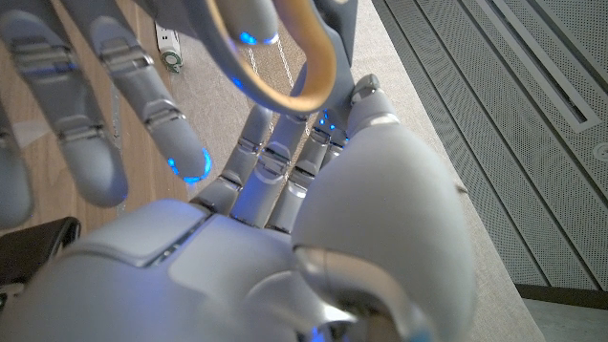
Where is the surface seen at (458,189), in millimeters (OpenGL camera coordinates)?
(501, -57, -675)

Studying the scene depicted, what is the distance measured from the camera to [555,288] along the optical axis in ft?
3.503

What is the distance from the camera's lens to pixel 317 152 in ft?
0.427

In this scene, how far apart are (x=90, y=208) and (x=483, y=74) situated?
5.470 feet

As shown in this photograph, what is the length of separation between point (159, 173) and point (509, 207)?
5.588 feet

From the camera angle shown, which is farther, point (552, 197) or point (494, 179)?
point (494, 179)

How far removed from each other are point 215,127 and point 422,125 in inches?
27.46

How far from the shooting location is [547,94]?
3.151 ft

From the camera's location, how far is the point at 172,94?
718 mm

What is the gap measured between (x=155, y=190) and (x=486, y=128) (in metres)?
1.619

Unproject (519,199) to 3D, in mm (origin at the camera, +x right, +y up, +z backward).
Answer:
(1204, -147, -1154)

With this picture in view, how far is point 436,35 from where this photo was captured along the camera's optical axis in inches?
55.58

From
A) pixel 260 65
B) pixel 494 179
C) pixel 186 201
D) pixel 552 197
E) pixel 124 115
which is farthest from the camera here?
pixel 494 179

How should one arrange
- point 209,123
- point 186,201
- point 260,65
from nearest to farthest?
1. point 186,201
2. point 209,123
3. point 260,65

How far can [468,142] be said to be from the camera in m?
1.360

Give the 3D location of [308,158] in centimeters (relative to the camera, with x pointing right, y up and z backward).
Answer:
(0.3, 0.7, -12.9)

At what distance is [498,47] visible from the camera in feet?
3.610

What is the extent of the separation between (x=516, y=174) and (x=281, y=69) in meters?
1.349

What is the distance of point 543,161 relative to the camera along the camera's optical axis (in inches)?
40.16

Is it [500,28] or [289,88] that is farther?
[500,28]

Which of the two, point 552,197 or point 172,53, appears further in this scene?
point 552,197

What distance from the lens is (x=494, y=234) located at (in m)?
1.267

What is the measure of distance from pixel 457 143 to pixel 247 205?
5.428ft
